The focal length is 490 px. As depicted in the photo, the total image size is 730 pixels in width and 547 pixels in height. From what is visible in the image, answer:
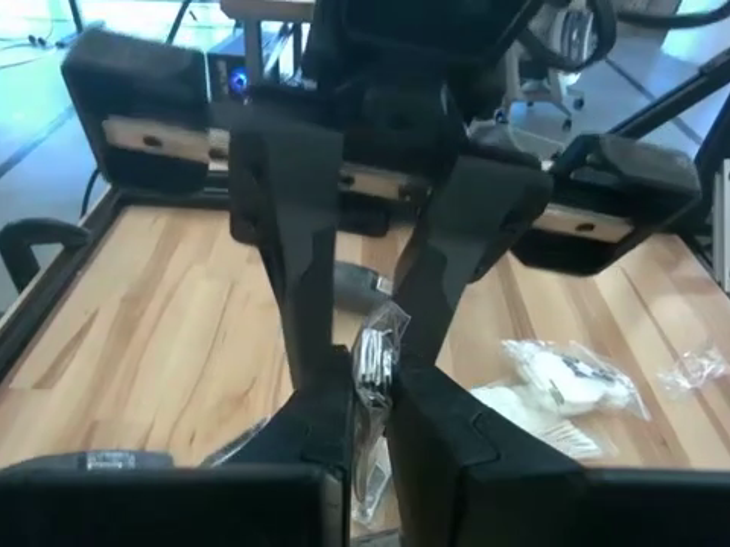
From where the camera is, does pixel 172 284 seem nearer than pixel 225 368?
No

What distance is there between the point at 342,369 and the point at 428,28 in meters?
0.101

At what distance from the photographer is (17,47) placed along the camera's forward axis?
3.472m

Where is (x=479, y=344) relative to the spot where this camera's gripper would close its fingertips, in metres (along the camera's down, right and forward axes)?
(0.049, 0.109, 0.377)

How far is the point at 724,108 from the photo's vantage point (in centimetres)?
56.7

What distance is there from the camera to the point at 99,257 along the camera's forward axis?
0.547 m

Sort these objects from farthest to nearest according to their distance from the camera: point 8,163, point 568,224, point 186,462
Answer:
point 8,163
point 186,462
point 568,224

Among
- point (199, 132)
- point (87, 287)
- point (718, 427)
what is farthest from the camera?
point (87, 287)

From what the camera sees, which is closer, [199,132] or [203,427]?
[199,132]

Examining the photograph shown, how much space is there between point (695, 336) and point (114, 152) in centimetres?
55.9

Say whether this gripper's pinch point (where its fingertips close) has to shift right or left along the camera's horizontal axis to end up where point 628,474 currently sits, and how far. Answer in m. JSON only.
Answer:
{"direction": "right", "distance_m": 0.017}

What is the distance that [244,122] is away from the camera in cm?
13.2

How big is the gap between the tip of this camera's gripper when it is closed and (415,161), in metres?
0.072

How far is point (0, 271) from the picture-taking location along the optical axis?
5.716 ft

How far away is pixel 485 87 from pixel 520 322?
39.7cm

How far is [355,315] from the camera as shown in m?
0.501

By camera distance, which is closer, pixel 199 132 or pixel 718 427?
pixel 199 132

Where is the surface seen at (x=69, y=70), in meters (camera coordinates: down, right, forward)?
(-0.053, -0.078, 0.123)

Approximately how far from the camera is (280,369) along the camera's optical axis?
44.5 centimetres

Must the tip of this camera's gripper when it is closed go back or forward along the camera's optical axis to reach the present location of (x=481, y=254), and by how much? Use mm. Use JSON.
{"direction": "forward", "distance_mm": 33}

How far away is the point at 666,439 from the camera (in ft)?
1.375

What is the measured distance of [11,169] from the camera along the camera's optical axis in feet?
7.593

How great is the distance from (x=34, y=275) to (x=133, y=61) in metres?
0.526

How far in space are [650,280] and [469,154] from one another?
0.522 metres

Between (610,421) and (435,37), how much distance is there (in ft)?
1.288

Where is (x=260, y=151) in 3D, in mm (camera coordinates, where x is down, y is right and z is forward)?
(-33, -28, 131)

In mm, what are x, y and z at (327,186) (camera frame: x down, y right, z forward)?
(-24, -10, 133)
